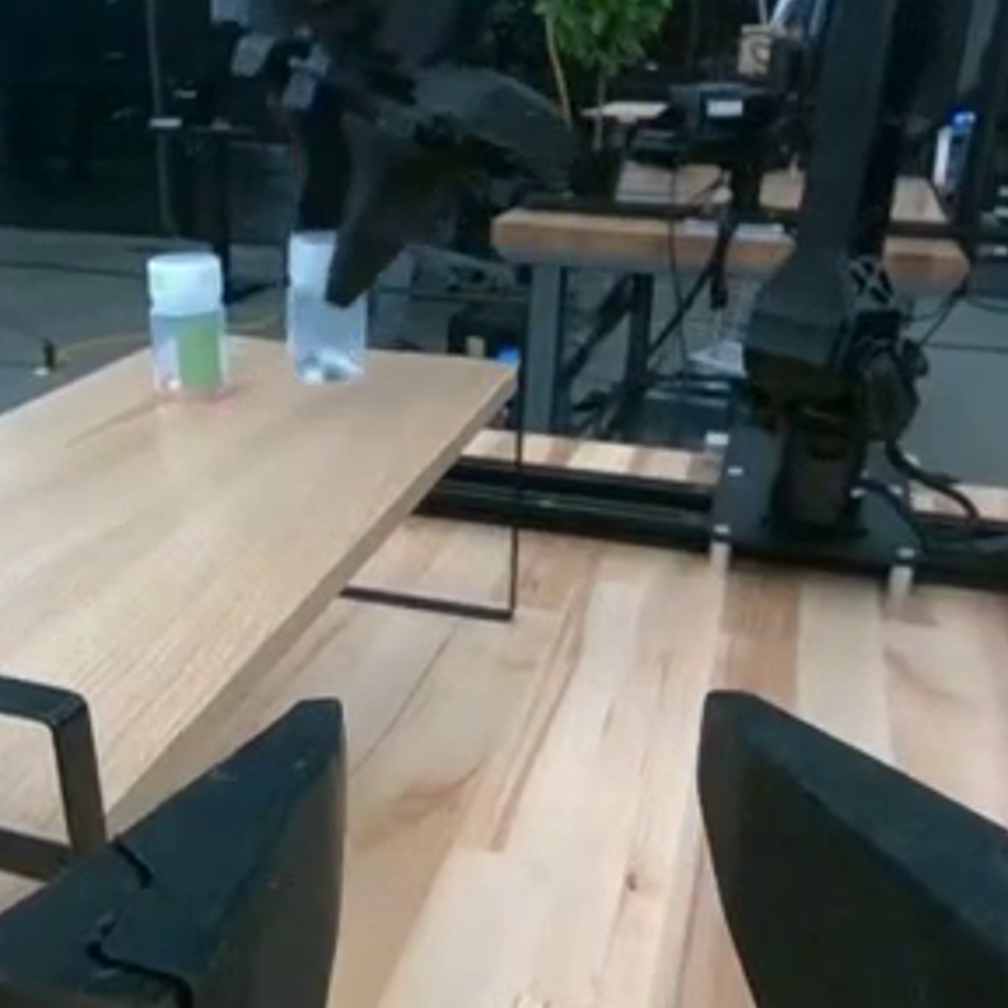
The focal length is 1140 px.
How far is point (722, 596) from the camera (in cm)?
66.8
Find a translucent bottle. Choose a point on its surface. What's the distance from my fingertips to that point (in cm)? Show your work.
Where the fingertips would meet: pixel (522, 750), depth ~ 11.0 cm
Translucent bottle: pixel (323, 327), depth ~ 49.4 cm
Ahead = object depth - fingertip depth = 49.4 - 11.0 = 38.4 cm
Right of the fingertips ~ -5.1 cm
Down from the fingertips ~ -11.7 cm
Total distance = sqrt(ahead**2 + right**2 + down**2) = sqrt(38.4**2 + (-5.1)**2 + (-11.7)**2) = 40.5 cm
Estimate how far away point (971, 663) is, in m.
0.604
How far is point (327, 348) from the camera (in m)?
0.499
